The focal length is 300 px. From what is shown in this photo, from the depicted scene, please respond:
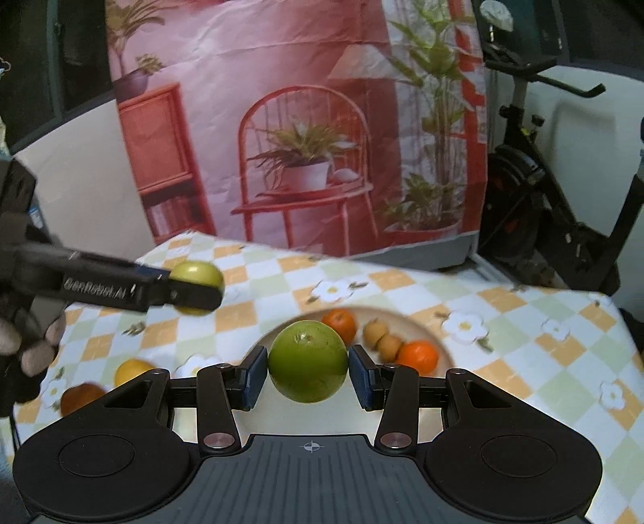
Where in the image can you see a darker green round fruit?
[308, 355]

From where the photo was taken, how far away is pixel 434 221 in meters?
1.048

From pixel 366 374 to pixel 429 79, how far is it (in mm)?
1040

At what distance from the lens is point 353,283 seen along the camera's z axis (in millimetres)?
411

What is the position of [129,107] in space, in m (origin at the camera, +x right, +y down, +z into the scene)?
(-0.518, -0.502, 0.645)

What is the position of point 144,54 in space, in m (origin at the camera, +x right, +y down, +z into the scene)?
(-0.467, -0.645, 0.573)

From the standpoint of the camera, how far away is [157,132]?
708 mm

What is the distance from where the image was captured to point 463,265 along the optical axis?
1221 millimetres

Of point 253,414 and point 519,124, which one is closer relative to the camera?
point 253,414

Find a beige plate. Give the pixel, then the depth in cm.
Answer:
(400, 395), 7.8 cm

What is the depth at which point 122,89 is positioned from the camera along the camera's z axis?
0.609m

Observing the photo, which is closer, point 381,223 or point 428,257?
point 381,223

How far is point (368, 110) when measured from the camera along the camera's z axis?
0.805m

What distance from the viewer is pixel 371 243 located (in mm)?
1045

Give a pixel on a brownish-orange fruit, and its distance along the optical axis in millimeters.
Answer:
[83,397], 209 millimeters

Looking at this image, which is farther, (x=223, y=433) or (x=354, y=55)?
(x=354, y=55)

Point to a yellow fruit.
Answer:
(133, 371)

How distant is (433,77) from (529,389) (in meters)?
0.982

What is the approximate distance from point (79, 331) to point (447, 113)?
3.865ft

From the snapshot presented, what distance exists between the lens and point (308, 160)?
0.855 metres

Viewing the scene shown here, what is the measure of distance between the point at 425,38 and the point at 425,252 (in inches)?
32.09
